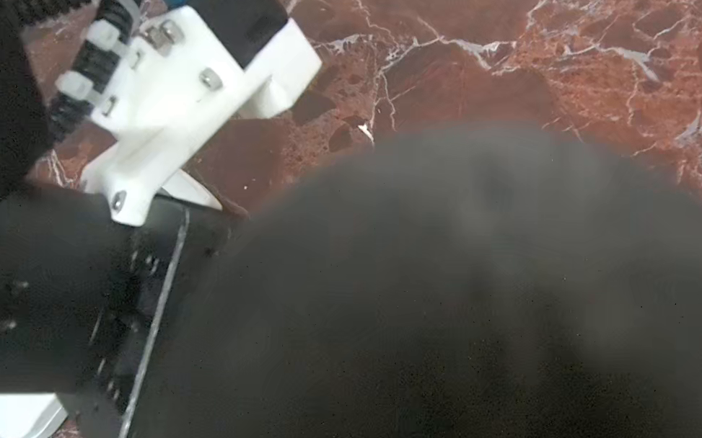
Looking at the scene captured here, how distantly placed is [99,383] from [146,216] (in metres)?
0.05

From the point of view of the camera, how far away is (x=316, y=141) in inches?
11.36

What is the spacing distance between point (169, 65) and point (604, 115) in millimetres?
199

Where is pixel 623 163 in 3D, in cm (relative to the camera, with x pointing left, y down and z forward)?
(-13.3, -2.5, 21.8)

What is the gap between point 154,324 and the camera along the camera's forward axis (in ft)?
0.46

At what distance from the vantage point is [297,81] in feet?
0.61

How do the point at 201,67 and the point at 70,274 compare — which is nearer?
the point at 70,274

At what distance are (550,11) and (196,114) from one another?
208 mm

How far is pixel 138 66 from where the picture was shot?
6.52 inches

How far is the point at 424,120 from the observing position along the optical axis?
26.9 cm

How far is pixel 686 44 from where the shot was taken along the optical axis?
23.1cm

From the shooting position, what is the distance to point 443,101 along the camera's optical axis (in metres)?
0.27

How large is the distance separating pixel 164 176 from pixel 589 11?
237mm

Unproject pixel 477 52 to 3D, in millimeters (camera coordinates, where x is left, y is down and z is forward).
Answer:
(-74, -91, 273)

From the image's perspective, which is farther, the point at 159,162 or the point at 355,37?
the point at 355,37

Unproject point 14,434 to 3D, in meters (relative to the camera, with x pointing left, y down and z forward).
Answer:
(0.160, 0.098, 0.268)

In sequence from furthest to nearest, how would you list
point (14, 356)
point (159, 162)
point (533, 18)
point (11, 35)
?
point (533, 18)
point (159, 162)
point (14, 356)
point (11, 35)

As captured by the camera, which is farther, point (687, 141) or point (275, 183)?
point (275, 183)

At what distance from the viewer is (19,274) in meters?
0.14

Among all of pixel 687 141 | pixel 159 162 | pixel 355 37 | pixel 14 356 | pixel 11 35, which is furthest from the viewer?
pixel 355 37

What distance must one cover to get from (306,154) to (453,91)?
0.298ft

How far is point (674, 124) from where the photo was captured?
0.718ft

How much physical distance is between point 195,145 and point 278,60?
4.1cm
